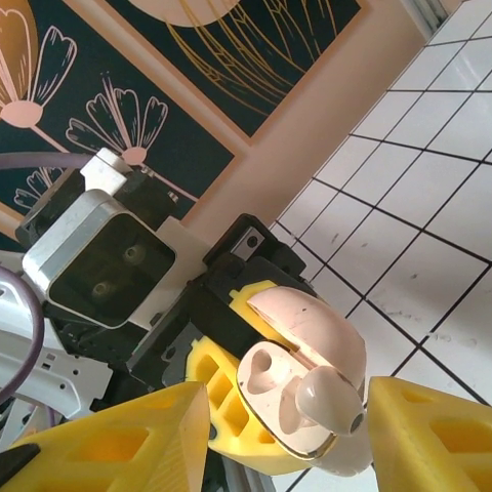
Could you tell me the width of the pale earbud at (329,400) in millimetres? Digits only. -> 19
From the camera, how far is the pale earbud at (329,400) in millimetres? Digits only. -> 105
